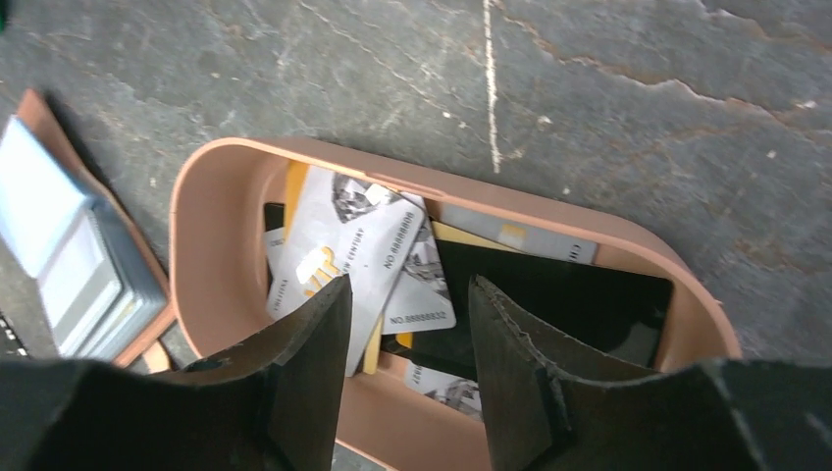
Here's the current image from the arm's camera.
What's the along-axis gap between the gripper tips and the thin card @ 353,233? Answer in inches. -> 1.0 inches more.
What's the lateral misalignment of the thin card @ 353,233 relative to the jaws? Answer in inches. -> About 0.9 inches left.
